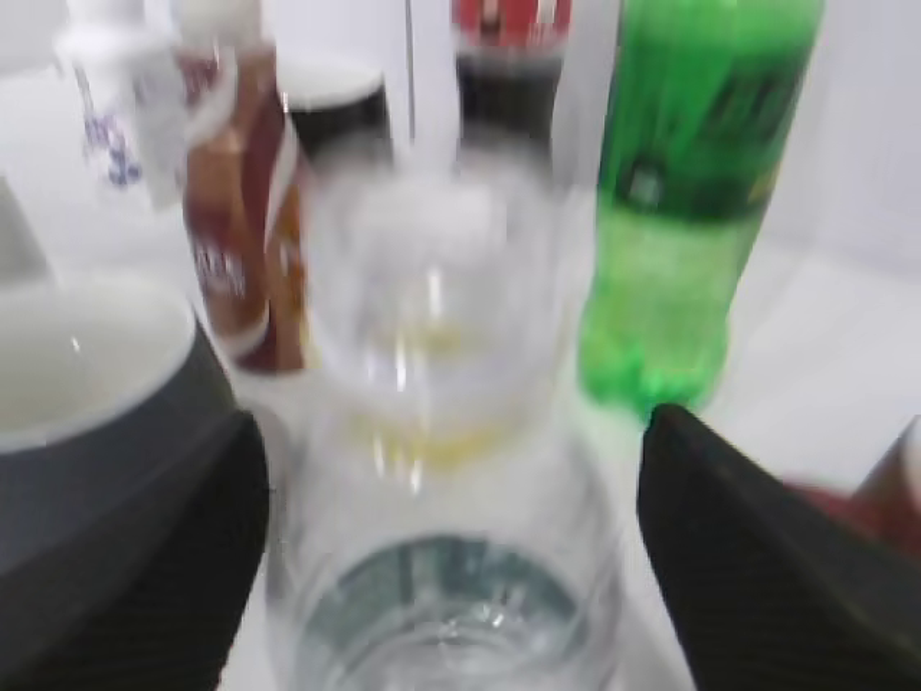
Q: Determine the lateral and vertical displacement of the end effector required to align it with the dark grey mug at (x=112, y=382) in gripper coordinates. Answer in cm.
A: Left: 11.2 cm; down: 4.3 cm.
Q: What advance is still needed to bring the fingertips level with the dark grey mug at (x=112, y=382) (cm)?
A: Approx. 11.0 cm.
